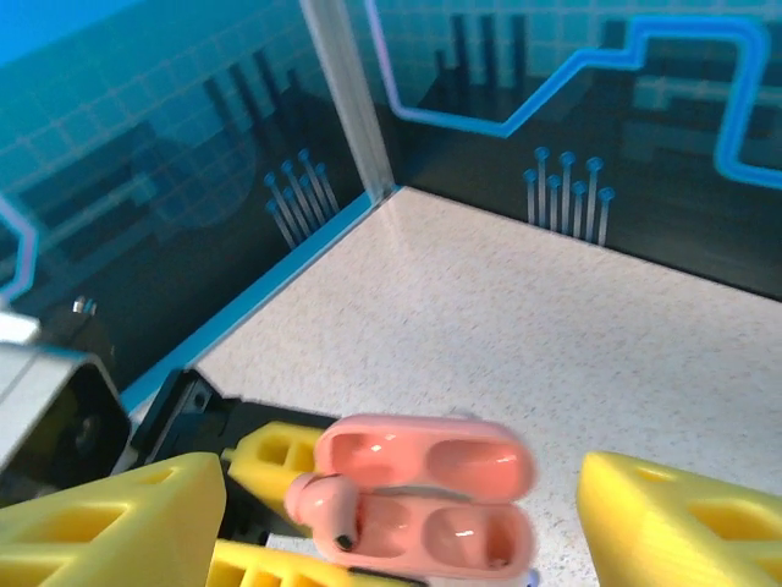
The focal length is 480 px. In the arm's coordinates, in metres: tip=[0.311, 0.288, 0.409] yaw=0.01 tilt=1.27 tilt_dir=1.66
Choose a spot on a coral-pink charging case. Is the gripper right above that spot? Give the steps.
Coral-pink charging case: pixel (477, 537)
Spot straight below the gripper: (443, 559)
Offset right in the image ≈ 0.009 m
Offset up in the image ≈ 0.006 m
Image right, in the arm's axes = (cos(yaw), sin(yaw)) = (cos(0.01), sin(0.01)) = (1.000, 0.010)
Image up, in the arm's axes = (-sin(yaw), cos(yaw)) = (-0.010, 1.000)
Move = offset right × image right + offset up × image up = 0.009 × (1.000, 0.010) + 0.006 × (-0.010, 1.000) = (0.009, 0.006) m
Target = tip + move = (0.311, 0.288) + (0.009, 0.006) = (0.320, 0.294) m
Distance to move = √(0.009² + 0.006²) = 0.011 m
Lined up (within 0.02 m)? 0.011 < 0.02, so yes
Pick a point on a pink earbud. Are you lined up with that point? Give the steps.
Pink earbud: pixel (321, 504)
Spot straight below the gripper: (443, 559)
Offset right in the image ≈ -0.031 m
Offset up in the image ≈ 0.012 m
Image right, in the arm's axes = (cos(yaw), sin(yaw)) = (cos(0.01), sin(0.01)) = (1.000, 0.010)
Image up, in the arm's axes = (-sin(yaw), cos(yaw)) = (-0.010, 1.000)
Move = offset right × image right + offset up × image up = -0.031 × (1.000, 0.010) + 0.012 × (-0.010, 1.000) = (-0.031, 0.012) m
Target = tip + move = (0.311, 0.288) + (-0.031, 0.012) = (0.280, 0.300) m
Distance to move = √((-0.031)² + 0.012²) = 0.033 m
Lined up (within 0.02 m)? 0.033 ≥ 0.02, so no
